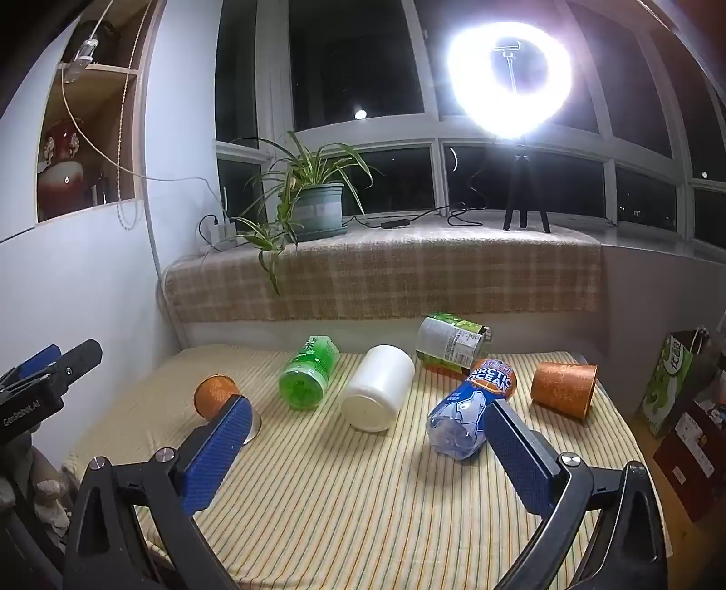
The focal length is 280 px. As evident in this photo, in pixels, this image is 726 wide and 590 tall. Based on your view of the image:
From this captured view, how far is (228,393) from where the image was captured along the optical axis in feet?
1.057

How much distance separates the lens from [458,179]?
3.582ft

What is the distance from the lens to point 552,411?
0.298 m

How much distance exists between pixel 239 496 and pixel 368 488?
14.2 cm

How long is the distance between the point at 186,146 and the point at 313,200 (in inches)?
19.14

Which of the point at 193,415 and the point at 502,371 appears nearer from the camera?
the point at 502,371

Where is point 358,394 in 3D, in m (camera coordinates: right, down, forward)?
(-0.008, 0.091, 0.304)

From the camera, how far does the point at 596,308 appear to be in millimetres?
396

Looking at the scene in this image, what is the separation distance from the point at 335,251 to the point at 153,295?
49.5cm

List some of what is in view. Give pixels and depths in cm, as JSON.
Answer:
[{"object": "blue bottle", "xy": [470, 411], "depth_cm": 25.3}, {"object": "white cup", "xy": [378, 387], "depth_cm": 30.6}]

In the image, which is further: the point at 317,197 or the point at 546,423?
the point at 317,197

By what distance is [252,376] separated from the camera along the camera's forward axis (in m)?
0.466

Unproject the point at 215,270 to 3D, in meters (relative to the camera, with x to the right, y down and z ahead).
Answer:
(-0.314, -0.091, 0.523)

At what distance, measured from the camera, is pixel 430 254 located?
0.437 m

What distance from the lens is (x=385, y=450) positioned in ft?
0.967

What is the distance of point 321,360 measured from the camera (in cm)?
40.2

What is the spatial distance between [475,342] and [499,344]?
150 mm

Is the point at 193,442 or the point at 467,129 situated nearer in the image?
the point at 193,442
